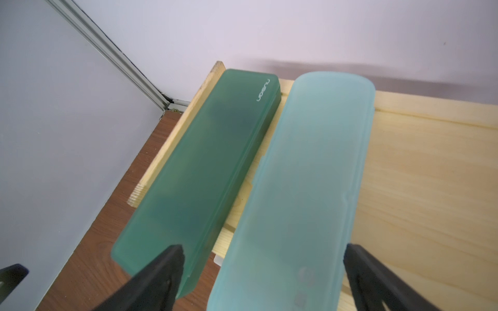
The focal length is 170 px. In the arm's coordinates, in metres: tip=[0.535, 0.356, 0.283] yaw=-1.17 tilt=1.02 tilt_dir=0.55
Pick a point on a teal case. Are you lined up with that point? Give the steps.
Teal case: pixel (282, 270)
Spot straight below the gripper: (266, 257)
Gap right in the image ~ 0.010 m
Gap up in the image ~ -0.007 m
Image right, in the arm's axes = (cos(yaw), sin(yaw)) = (cos(-1.17), sin(-1.17)) = (0.390, -0.921)
Image up, in the arm's axes = (-sin(yaw), cos(yaw)) = (0.921, 0.390)
Move = gap right * image right + gap up * image up = 0.010 * (0.390, -0.921) + (-0.007) * (0.921, 0.390) = (-0.003, -0.012) m
Goal = tip + move = (0.535, 0.356) + (-0.003, -0.012) = (0.532, 0.344) m
Distance to move = sqrt((-0.003)**2 + (-0.012)**2) = 0.012 m
Lined up (within 0.02 m)? 0.012 < 0.02, so yes
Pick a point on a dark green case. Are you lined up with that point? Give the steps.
Dark green case: pixel (182, 212)
Spot straight below the gripper: (266, 257)
Gap right in the image ~ -0.066 m
Gap up in the image ~ 0.030 m
Image right, in the arm's axes = (cos(yaw), sin(yaw)) = (cos(-1.17), sin(-1.17)) = (0.390, -0.921)
Image up, in the arm's axes = (-sin(yaw), cos(yaw)) = (0.921, 0.390)
Move = gap right * image right + gap up * image up = -0.066 * (0.390, -0.921) + 0.030 * (0.921, 0.390) = (0.002, 0.072) m
Goal = tip + move = (0.535, 0.356) + (0.002, 0.072) = (0.537, 0.428) m
Distance to move = sqrt(0.002**2 + 0.072**2) = 0.072 m
Lined up (within 0.02 m)? 0.072 >= 0.02, so no
